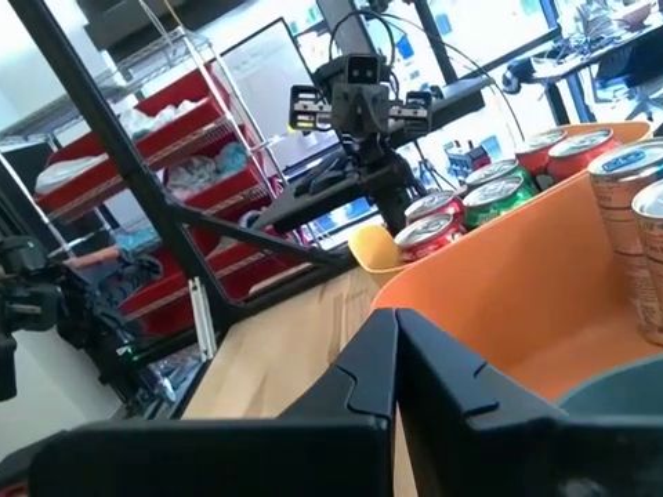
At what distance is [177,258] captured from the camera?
0.783m

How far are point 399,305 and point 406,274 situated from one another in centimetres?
2.5

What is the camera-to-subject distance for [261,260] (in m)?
2.740

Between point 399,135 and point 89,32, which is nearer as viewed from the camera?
point 399,135

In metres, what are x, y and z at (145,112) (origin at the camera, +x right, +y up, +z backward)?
(-1.255, 0.923, -3.098)

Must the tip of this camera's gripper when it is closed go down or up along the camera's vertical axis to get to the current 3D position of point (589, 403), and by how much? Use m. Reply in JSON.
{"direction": "down", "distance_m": 0.037}

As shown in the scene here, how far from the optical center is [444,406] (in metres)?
0.065

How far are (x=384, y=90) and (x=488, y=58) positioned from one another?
2.985 metres

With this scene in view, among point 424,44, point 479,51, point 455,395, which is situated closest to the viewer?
point 455,395

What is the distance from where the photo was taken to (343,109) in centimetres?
54.8

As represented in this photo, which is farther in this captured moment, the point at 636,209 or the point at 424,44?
the point at 424,44

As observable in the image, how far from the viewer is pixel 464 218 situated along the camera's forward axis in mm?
384

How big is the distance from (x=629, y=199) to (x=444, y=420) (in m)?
0.269

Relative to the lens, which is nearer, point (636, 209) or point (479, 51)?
point (636, 209)

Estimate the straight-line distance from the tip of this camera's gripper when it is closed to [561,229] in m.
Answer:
0.275

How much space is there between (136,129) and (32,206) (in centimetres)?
77.8

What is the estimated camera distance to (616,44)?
2262mm

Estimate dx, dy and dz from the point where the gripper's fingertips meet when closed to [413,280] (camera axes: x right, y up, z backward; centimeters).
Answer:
(4.5, -0.6, -22.6)

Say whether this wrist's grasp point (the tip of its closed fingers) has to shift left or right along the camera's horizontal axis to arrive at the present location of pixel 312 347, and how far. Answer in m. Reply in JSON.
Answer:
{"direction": "left", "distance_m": 0.040}

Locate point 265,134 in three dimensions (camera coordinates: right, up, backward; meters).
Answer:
(-0.436, 0.766, -3.039)

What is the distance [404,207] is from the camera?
74.4 cm

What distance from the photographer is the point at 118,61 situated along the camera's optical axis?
330.3cm

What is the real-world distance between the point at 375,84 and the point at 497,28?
3.065 m

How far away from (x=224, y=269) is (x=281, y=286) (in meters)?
1.963

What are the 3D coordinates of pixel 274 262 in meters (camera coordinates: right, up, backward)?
(-0.344, -0.088, -2.757)

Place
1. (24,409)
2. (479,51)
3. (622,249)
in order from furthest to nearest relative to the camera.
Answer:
(479,51)
(24,409)
(622,249)

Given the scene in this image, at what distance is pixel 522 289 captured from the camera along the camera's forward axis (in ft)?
1.112
